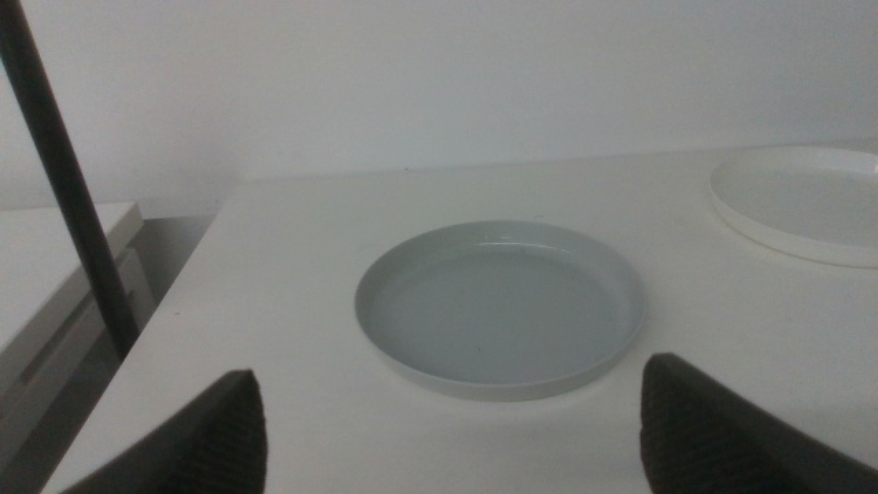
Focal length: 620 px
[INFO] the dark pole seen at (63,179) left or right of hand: left
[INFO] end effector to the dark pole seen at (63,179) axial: 29.0 centimetres
